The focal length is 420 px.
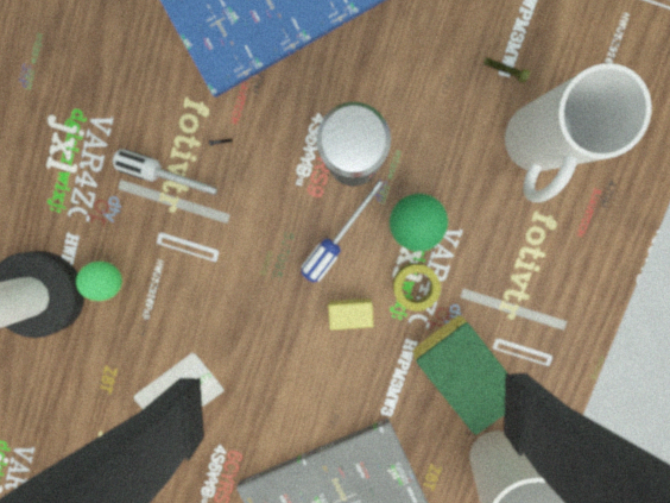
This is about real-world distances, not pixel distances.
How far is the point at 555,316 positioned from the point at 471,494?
0.22 m

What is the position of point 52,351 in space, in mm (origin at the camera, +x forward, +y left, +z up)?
(466, 306, -108)

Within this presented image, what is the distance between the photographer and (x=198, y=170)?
1.442ft

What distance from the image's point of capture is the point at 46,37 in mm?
432

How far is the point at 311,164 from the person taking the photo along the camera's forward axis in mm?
434

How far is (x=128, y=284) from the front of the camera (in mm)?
455

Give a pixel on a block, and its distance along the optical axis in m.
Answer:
[351,313], 0.426 m

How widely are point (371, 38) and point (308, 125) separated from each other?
0.10 meters

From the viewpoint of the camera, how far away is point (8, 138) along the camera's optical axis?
0.44 meters

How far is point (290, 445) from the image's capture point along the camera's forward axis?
46.6cm

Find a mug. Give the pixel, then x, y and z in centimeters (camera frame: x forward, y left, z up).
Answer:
(591, 121), at (37.9, -23.5, 11.9)

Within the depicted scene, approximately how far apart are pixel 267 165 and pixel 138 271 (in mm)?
178

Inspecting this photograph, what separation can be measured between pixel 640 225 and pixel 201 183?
0.45 meters

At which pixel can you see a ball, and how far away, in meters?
(418, 222), 0.379 meters

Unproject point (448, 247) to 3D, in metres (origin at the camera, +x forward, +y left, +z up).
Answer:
(0.437, -0.119, 0.004)

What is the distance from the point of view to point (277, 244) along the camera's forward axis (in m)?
0.44

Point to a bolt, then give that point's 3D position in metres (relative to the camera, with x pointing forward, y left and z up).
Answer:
(220,142), at (0.431, 0.115, 0.110)

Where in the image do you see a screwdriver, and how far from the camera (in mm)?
(330, 246), 420 mm

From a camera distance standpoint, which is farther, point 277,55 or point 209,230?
point 209,230

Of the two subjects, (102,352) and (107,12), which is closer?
(107,12)

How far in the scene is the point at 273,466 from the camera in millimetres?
468

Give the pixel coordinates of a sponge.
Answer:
[465, 373]
